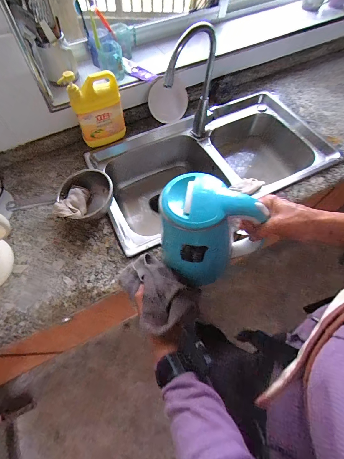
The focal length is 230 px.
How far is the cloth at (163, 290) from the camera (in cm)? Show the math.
Edges: (145, 253), (184, 327)
Real size ≈ 16.8 cm
Apparent size = √((184 − 145)² + (327 − 253)²) = 84 px
Distance = focal length × real size ÷ apparent size = 230 × 16.8 ÷ 84 = 46.0 cm
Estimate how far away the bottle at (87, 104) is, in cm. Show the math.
Edges: (70, 71), (104, 146)
Real size ≈ 25.7 cm
Apparent size = √((104 − 70)² + (146 − 71)²) = 82 px
Distance = focal length × real size ÷ apparent size = 230 × 25.7 ÷ 82 = 72.1 cm
